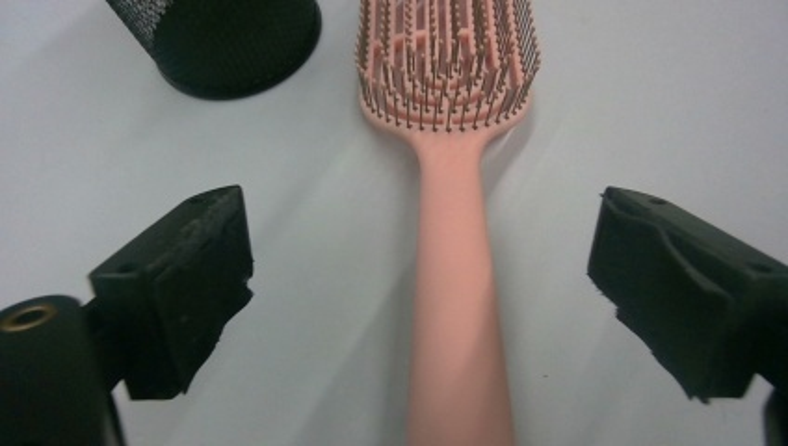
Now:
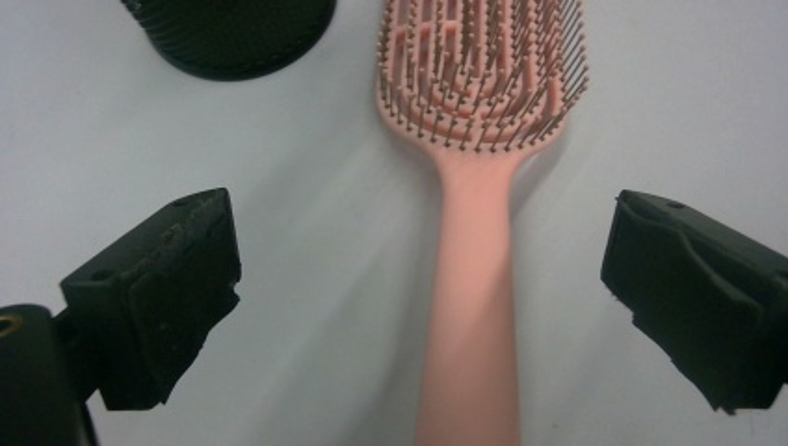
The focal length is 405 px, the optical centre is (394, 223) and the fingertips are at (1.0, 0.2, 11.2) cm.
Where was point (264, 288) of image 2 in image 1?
[273, 289]
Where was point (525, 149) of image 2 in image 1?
[491, 127]
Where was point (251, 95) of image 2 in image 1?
[250, 111]
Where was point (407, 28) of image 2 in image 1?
[383, 42]
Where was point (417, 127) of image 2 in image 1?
[394, 117]
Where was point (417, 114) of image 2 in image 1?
[394, 107]
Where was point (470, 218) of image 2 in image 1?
[444, 191]
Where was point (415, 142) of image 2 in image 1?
[393, 130]
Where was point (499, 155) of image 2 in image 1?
[468, 132]
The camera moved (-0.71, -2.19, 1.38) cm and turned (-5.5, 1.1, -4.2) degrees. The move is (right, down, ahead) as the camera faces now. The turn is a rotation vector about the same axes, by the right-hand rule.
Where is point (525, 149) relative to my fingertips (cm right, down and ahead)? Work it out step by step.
In image 1: (491, 127)
Lens distortion: small
Without the rotation = (491, 127) rotated by (5.5, -1.1, 4.2) degrees = (494, 93)
Shift in y = 93 - 149 = -56 px
Pixels from centre = 93 - 223 = -130 px
Depth = (focal length * move down - pixels from centre * move ahead) / shift = (405 * (-2.19) - (-130) * 1.38) / (-56) = (-886.95 - (-179.4)) / (-56) = -707.55 / (-56) = 12.6 cm
Right of the camera = (x - centre x) * depth / focal length = (525 - 394) * 12.6 / 405 = 4.1 cm
Down from the camera = (y - centre y) * depth / focal length = (149 - 223) * 12.6 / 405 = -2.3 cm
From the fingertips = (right, down, depth) - fingertips = (4.1, -2.3, 12.6) - (1.0, 0.2, 11.2) = (3.1, -2.5, 1.4) cm
Between the fingers? no
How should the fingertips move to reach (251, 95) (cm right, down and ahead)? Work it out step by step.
In image 1: (250, 111)
Lens distortion: small
Without the rotation = (250, 111) rotated by (5.5, -1.1, 4.2) degrees = (247, 56)
Shift in y = 56 - 95 = -39 px
Pixels from centre = 56 - 223 = -167 px
Depth = (focal length * move down - pixels from centre * move ahead) / shift = (405 * (-2.19) - (-167) * 1.38) / (-39) = (-886.95 - (-230.46)) / (-39) = -656.49 / (-39) = 16.8 cm
Right of the camera = (x - centre x) * depth / focal length = (251 - 394) * 16.8 / 405 = -5.9 cm
Down from the camera = (y - centre y) * depth / focal length = (95 - 223) * 16.8 / 405 = -5.3 cm
From the fingertips = (right, down, depth) - fingertips = (-5.9, -5.3, 16.8) - (1.0, 0.2, 11.2) = (-6.9, -5.5, 5.6) cm
Between the fingers? no
